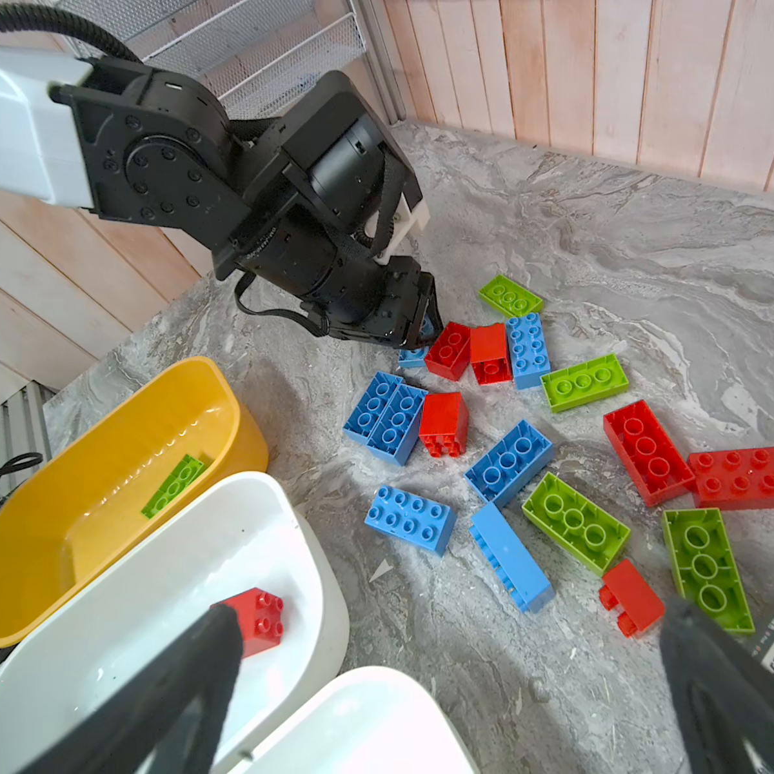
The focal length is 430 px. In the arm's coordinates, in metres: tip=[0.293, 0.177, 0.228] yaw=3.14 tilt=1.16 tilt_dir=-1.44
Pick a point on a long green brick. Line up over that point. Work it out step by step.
Long green brick: pixel (585, 530)
Going straight down, the gripper lands at: (545, 703)
Gap right in the image ≈ 0.041 m
Gap up in the image ≈ 0.084 m
Image right, in the arm's axes = (cos(yaw), sin(yaw)) = (cos(3.14), sin(3.14)) = (-1.000, 0.002)
Image up, in the arm's axes = (-sin(yaw), cos(yaw)) = (-0.002, -1.000)
Move = gap right × image right + gap up × image up = 0.041 × (-1.000, 0.002) + 0.084 × (-0.002, -1.000) = (-0.041, -0.084) m
New position = tip + move = (0.293, 0.177) + (-0.041, -0.084) = (0.252, 0.093) m
Length of the move = √((-0.041)² + (-0.084)²) = 0.093 m
Already lined up (within 0.02 m)? 0.093 ≥ 0.02, so no
